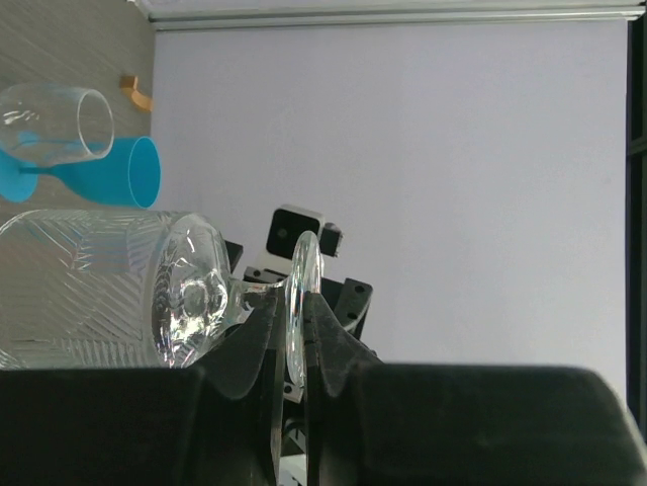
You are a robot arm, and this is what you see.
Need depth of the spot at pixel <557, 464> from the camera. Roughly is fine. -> 31 millimeters.
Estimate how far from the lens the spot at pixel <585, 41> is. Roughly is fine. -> 848 millimeters.
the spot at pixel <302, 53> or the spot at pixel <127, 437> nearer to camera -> The spot at pixel <127, 437>.
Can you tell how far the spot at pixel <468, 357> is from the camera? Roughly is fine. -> 840 millimeters.
